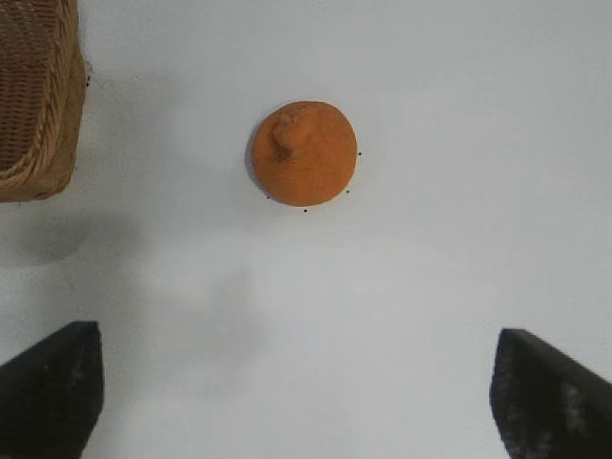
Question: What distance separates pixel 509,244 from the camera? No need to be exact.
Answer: 40 cm

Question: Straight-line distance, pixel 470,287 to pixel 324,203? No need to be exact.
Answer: 12 cm

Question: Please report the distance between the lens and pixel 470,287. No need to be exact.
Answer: 39 cm

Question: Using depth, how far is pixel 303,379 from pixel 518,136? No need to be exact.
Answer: 24 cm

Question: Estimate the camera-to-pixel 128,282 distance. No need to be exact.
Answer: 41 cm

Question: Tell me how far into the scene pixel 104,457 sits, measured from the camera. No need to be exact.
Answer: 39 cm

